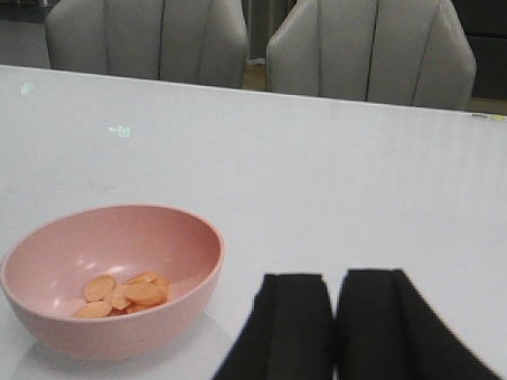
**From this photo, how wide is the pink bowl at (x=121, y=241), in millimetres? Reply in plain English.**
From the image, the width of the pink bowl at (x=121, y=241) is estimated at 124 millimetres.

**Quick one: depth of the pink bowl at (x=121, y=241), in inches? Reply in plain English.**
The pink bowl at (x=121, y=241) is at a depth of 16.3 inches.

